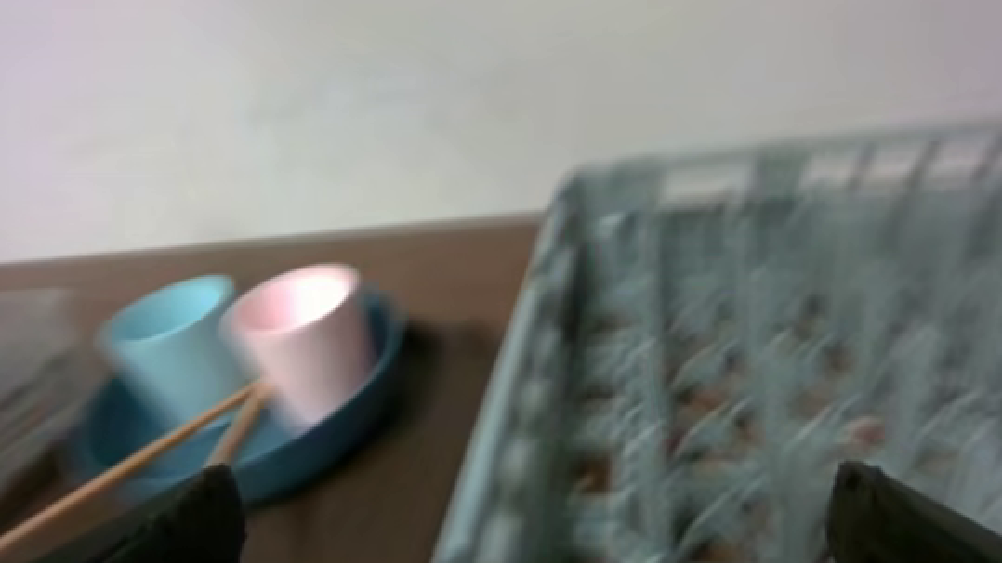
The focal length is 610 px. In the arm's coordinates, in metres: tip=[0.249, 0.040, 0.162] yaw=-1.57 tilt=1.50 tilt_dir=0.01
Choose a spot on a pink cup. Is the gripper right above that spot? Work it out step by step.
Pink cup: pixel (315, 342)
Where the gripper would land: below the picture
Offset right in the picture ≈ -0.137 m
Offset up in the picture ≈ 0.215 m
Picture right, in the arm's axes = (cos(yaw), sin(yaw)) = (cos(-1.57), sin(-1.57)) = (0.001, -1.000)
Picture up, in the arm's axes = (-sin(yaw), cos(yaw)) = (1.000, 0.001)
Move = offset right × picture right + offset up × picture up = -0.137 × (0.001, -1.000) + 0.215 × (1.000, 0.001) = (0.215, 0.137) m
Target = tip + move = (0.249, 0.040) + (0.215, 0.137) = (0.464, 0.177) m
Distance to move = √(0.215² + 0.137²) = 0.255 m
Lined up (within 0.02 m)? 0.255 ≥ 0.02, so no
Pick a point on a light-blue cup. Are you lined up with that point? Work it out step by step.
Light-blue cup: pixel (162, 346)
Where the gripper would land: below the picture
Offset right in the picture ≈ -0.232 m
Offset up in the picture ≈ 0.226 m
Picture right, in the arm's axes = (cos(yaw), sin(yaw)) = (cos(-1.57), sin(-1.57)) = (0.001, -1.000)
Picture up, in the arm's axes = (-sin(yaw), cos(yaw)) = (1.000, 0.001)
Move = offset right × picture right + offset up × picture up = -0.232 × (0.001, -1.000) + 0.226 × (1.000, 0.001) = (0.226, 0.232) m
Target = tip + move = (0.249, 0.040) + (0.226, 0.232) = (0.475, 0.272) m
Distance to move = √(0.226² + 0.232²) = 0.324 m
Lined up (within 0.02 m)? 0.324 ≥ 0.02, so no
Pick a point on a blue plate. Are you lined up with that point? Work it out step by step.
Blue plate: pixel (281, 458)
Where the gripper would land: below the picture
Offset right in the picture ≈ -0.154 m
Offset up in the picture ≈ 0.167 m
Picture right, in the arm's axes = (cos(yaw), sin(yaw)) = (cos(-1.57), sin(-1.57)) = (0.001, -1.000)
Picture up, in the arm's axes = (-sin(yaw), cos(yaw)) = (1.000, 0.001)
Move = offset right × picture right + offset up × picture up = -0.154 × (0.001, -1.000) + 0.167 × (1.000, 0.001) = (0.167, 0.154) m
Target = tip + move = (0.249, 0.040) + (0.167, 0.154) = (0.416, 0.194) m
Distance to move = √(0.167² + 0.154²) = 0.227 m
Lined up (within 0.02 m)? 0.227 ≥ 0.02, so no
